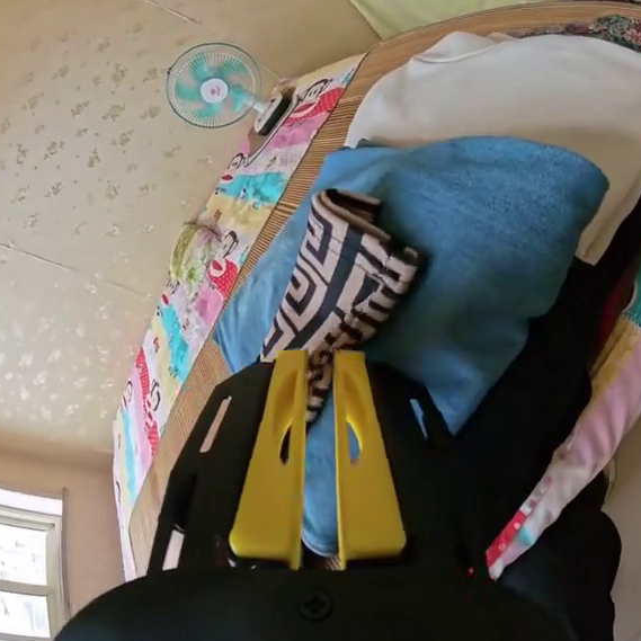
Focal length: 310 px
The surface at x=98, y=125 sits 1145 mm from the camera.
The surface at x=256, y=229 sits 1002 mm from the camera.
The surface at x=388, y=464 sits 71 mm from the camera.
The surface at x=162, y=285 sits 1629 mm from the camera.
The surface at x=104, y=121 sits 1150 mm from the camera.
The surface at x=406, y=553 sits 53 mm from the camera.
